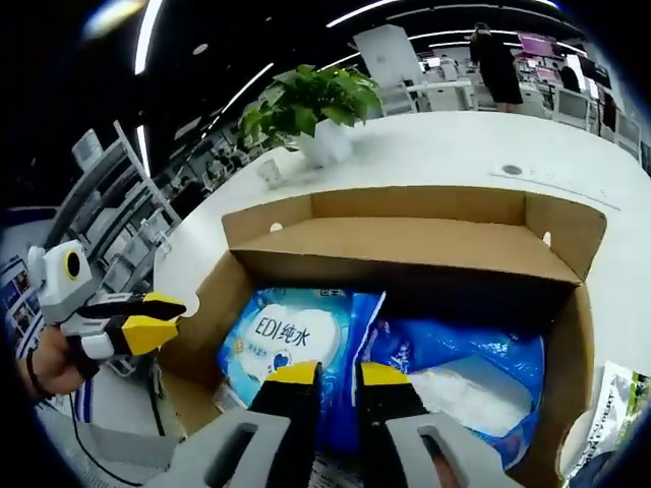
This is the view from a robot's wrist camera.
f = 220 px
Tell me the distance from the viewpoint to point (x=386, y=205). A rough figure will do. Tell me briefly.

Estimated at 259 mm.

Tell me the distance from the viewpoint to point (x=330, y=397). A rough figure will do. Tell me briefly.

Estimated at 108 mm.

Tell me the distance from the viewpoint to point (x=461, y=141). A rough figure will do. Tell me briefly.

Estimated at 393 mm.

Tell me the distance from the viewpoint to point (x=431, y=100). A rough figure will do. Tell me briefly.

Estimated at 2009 mm.

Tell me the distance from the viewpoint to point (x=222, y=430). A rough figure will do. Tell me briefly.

Estimated at 44 mm.

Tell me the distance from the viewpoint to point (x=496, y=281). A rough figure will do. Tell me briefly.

Estimated at 87 mm.

